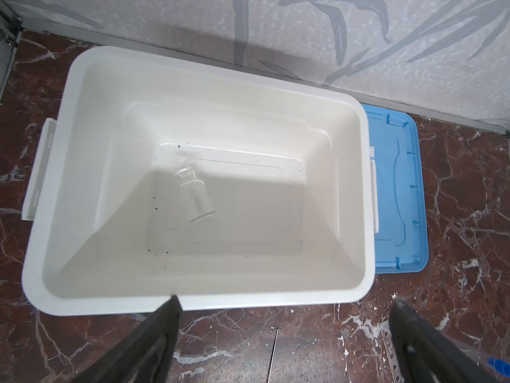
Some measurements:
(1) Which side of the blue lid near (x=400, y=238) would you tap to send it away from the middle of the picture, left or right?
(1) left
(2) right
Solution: (1)
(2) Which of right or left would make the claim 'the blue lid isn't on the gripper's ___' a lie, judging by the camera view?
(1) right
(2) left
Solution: (1)
